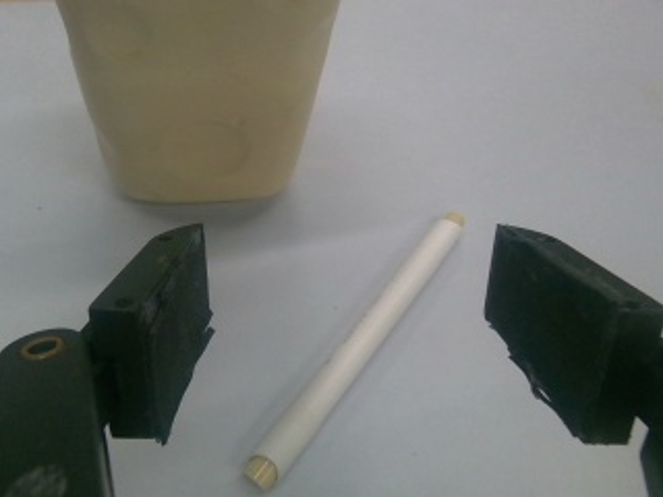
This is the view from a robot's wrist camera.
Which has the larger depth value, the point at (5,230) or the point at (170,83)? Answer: The point at (5,230).
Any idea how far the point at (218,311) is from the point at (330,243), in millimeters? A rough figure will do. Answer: They're about 60 mm apart.
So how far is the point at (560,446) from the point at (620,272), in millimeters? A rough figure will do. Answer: I'd say 103 mm.
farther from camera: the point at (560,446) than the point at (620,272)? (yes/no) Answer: no
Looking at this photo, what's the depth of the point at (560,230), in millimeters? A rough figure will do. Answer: I'd estimate 244 mm.
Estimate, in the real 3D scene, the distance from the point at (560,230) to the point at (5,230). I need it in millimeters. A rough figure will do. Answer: I'd say 263 mm.
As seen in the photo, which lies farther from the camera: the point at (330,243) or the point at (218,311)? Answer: It would be the point at (330,243).
